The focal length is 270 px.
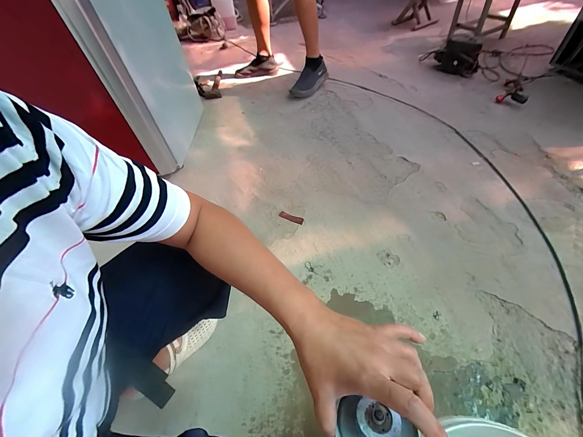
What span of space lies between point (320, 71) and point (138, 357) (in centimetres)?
148.0

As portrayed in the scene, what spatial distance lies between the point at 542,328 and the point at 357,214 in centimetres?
54.4

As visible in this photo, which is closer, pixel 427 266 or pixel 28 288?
pixel 28 288

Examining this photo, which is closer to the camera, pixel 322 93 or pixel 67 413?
pixel 67 413

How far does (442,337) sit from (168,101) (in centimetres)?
134.9

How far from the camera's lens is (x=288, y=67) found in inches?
67.66

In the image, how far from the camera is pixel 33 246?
7.65 inches

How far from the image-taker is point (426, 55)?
173.2 centimetres

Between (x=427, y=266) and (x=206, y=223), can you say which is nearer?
(x=206, y=223)

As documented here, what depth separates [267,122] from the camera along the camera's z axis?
141.3cm

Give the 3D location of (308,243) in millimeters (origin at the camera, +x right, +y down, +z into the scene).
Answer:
(53, 79, 862)

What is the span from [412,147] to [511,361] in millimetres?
958

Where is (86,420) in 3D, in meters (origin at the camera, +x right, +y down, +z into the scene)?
(-0.187, 0.184, 0.247)

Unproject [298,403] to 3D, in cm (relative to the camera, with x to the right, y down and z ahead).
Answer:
(1.5, 40.3, 58.7)

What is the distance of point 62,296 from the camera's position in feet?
0.709

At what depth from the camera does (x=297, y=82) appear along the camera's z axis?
155.4 cm

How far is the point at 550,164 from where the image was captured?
102.0 cm

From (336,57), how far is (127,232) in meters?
2.027

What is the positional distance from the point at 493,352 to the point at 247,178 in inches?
36.11

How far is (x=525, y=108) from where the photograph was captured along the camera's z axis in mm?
1265

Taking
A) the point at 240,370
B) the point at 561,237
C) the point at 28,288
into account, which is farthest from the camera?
the point at 561,237

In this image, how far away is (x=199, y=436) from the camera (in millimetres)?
284

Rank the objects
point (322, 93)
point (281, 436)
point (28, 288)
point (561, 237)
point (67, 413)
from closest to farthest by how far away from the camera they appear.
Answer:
point (28, 288), point (67, 413), point (281, 436), point (561, 237), point (322, 93)
